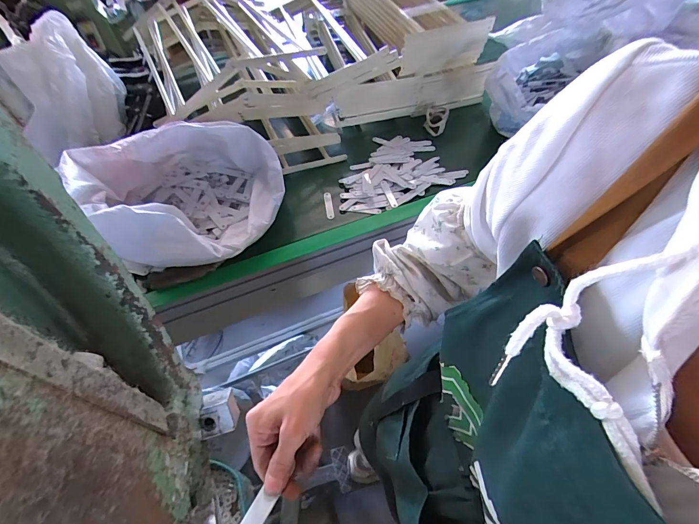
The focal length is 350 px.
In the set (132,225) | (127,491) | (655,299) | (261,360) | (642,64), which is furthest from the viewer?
(261,360)

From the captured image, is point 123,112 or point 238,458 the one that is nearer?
point 123,112

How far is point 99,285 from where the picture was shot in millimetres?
161

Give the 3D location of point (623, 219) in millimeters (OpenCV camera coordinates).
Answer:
(140, -22, 177)

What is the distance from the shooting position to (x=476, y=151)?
3.221ft

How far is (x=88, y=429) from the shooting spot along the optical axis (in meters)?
0.109

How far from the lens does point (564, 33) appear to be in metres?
0.832

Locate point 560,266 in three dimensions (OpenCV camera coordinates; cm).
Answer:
(12.2, 0.2, 20.0)

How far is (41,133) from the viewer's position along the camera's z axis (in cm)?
77.4

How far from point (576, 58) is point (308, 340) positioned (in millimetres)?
1237

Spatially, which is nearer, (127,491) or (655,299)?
(127,491)

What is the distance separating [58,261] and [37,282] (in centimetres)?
1.4

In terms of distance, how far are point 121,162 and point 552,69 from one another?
1044 millimetres

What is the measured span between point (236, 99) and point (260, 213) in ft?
1.060

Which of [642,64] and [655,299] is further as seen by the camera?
[642,64]

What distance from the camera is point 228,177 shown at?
2.696 ft

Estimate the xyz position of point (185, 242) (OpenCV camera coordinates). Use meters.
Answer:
(-0.283, -0.033, 0.597)

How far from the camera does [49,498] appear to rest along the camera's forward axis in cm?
8.8

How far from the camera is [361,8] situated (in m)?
1.192

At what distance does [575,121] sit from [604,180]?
0.115ft

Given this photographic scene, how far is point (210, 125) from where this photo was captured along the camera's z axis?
0.721 meters

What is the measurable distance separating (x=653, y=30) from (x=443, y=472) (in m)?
1.235

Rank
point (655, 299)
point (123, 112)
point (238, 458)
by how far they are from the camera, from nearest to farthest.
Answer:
1. point (655, 299)
2. point (123, 112)
3. point (238, 458)
